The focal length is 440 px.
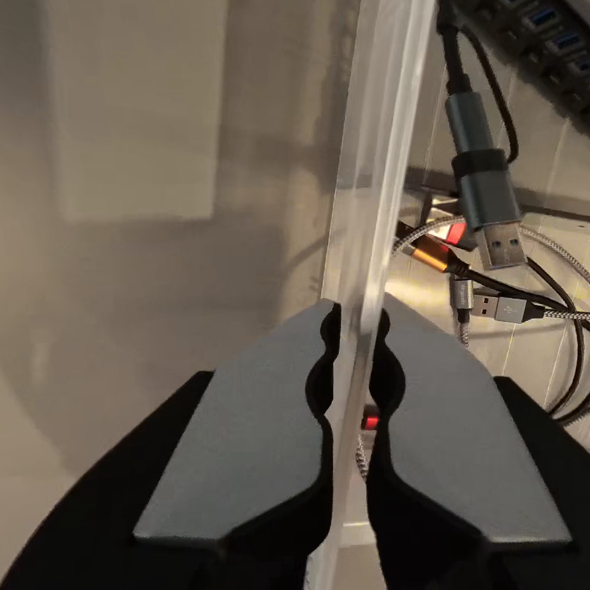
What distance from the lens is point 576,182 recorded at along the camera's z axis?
0.21m

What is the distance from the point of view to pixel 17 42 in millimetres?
174

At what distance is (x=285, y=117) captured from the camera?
18.9 cm

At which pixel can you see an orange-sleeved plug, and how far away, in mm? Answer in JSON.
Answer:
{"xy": [430, 255], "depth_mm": 201}

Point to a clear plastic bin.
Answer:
[402,35]

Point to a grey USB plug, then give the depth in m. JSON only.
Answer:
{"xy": [504, 309], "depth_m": 0.209}

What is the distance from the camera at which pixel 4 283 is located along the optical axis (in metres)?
0.19

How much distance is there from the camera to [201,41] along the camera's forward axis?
180mm

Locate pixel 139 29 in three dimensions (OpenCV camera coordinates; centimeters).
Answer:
(-5.3, -9.4, 17.7)

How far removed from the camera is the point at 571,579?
51mm

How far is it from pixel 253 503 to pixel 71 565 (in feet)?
0.08

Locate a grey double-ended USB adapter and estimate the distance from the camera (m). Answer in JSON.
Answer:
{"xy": [481, 170], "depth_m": 0.155}

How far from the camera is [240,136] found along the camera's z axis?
0.19 m

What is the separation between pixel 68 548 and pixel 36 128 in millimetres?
160

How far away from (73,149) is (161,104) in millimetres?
37

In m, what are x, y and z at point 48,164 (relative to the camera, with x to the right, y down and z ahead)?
(-0.087, -0.046, 0.182)

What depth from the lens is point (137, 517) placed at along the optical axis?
6.7cm
